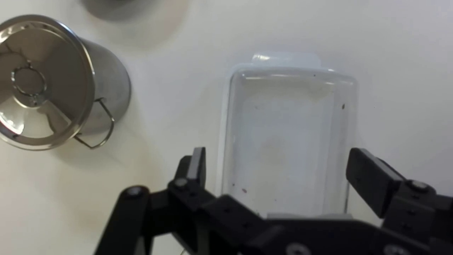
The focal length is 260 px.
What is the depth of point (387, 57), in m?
0.219
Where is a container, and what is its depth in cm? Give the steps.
Pixel: (65, 83)
Endpoints: (65, 25), (65, 141)
Size in the image = 141 - 25 = 116 px
Actual size ≈ 8.2 cm
Distance = focal length · actual size / size in the image = 260 · 8.2 / 116 = 18.4 cm
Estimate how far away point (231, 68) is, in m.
0.236
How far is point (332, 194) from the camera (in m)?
0.231
